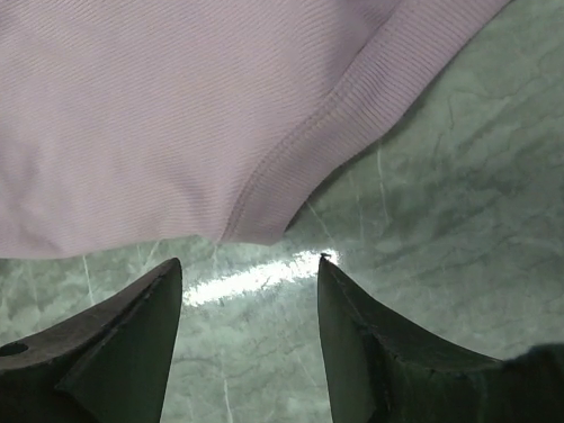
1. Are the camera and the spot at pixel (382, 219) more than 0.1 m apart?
yep
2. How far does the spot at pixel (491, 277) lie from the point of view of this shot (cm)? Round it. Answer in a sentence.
Along the camera's viewing axis, the spot at pixel (491, 277) is 16 cm out.
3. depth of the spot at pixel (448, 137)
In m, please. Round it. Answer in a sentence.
The spot at pixel (448, 137) lies at roughly 0.16 m from the camera.
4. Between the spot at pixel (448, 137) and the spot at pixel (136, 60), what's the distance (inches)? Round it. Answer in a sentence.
The direct distance between the spot at pixel (448, 137) and the spot at pixel (136, 60) works out to 5 in.
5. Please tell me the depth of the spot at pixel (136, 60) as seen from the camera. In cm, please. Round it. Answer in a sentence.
The distance from the camera to the spot at pixel (136, 60) is 18 cm.
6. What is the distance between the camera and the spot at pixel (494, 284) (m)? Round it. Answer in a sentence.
The camera sees the spot at pixel (494, 284) at a depth of 0.16 m.
